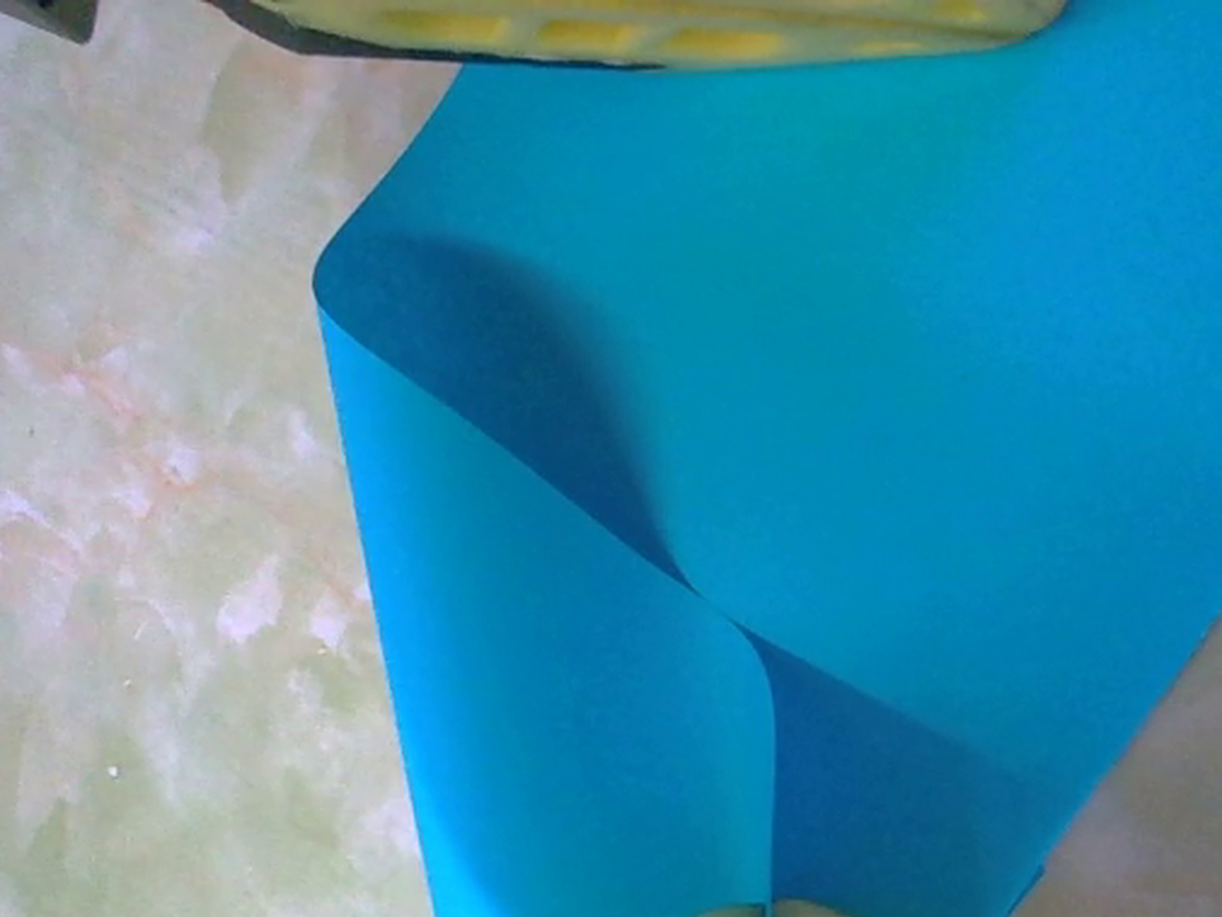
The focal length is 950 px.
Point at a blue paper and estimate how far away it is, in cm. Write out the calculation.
Pixel: (831, 429)
Opposite edges: (907, 64), (1002, 915)
Apparent size = √((1002 − 907)² + (915 − 64)²) = 856 px
Physical size ≈ 7.9 cm
Depth = focal length × physical size / apparent size = 950 × 7.9 / 856 = 8.8 cm
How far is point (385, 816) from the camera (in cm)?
11.8
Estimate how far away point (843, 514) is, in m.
0.090
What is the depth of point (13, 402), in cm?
14.8
